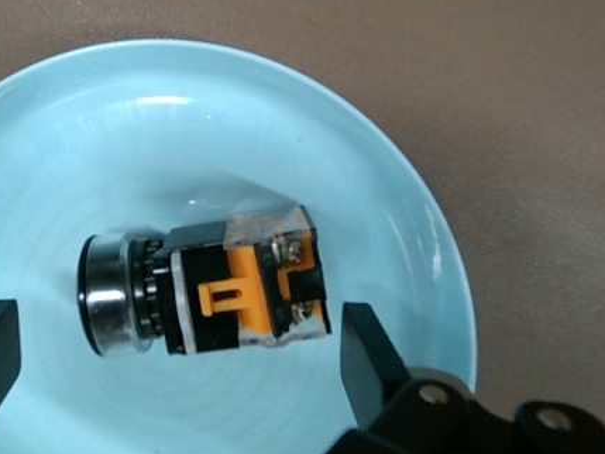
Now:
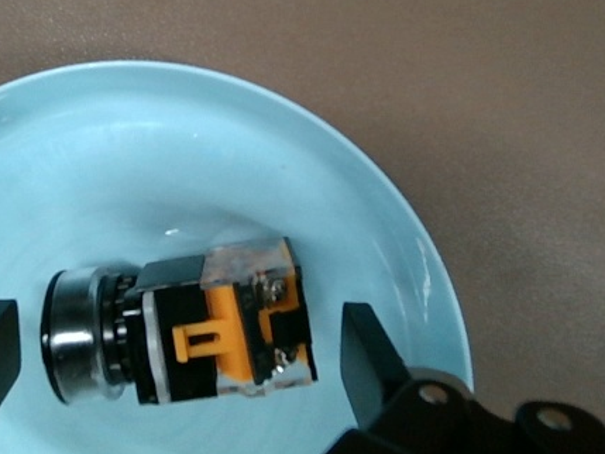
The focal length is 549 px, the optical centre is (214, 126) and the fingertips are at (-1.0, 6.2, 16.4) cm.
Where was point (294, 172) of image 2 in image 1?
[309, 145]
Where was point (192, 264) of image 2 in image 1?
[214, 229]
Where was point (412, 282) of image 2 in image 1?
[421, 249]
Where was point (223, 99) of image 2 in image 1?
[242, 75]
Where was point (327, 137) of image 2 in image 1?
[341, 111]
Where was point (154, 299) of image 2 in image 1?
[181, 258]
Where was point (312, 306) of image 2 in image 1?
[326, 266]
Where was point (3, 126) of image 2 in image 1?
[35, 102]
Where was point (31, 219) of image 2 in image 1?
[64, 189]
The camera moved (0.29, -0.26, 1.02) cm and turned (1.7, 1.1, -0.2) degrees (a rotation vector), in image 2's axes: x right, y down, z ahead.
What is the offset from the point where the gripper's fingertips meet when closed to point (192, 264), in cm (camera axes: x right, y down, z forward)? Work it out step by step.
In image 1: (214, 229)
Lens distortion: small
With the camera's turn undone = (214, 229) rotated by (-1.7, -1.1, 0.2) degrees = (203, 246)
Parallax in y = 246 - 264 = -18 px
Pixels from centre = 246 - 126 = 120 px
Depth = (focal length * move down - pixels from centre * move ahead) / parallax = (549 * (-0.26) - 120 * 1.02) / (-18) = (-142.74 - 122.4) / (-18) = -265.14 / (-18) = 14.7 cm
Right of the camera = (x - centre x) * depth / focal length = (192 - 214) * 14.7 / 549 = -0.6 cm
Down from the camera = (y - centre y) * depth / focal length = (264 - 126) * 14.7 / 549 = 3.7 cm
Offset = (right, down, depth) - fingertips = (-0.6, 3.7, 14.7) - (-1.0, 6.2, 16.4) = (0.4, -2.5, -1.7) cm
Between the fingers? no
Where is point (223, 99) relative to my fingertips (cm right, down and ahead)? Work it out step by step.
In image 1: (242, 75)
Lens distortion: small
With the camera's turn undone = (242, 75) rotated by (-1.7, -1.1, 0.2) degrees = (232, 92)
Parallax in x = 232 - 223 = 9 px, too small to triangulate
Estimated depth ~ 15.0 cm
Right of the camera = (x - centre x) * depth / focal length = (223 - 214) * 15.0 / 549 = 0.2 cm
Down from the camera = (y - centre y) * depth / focal length = (99 - 126) * 15.0 / 549 = -0.7 cm
Offset = (right, down, depth) - fingertips = (0.2, -0.7, 15.0) - (-1.0, 6.2, 16.4) = (1.2, -6.9, -1.4) cm
Between the fingers? no
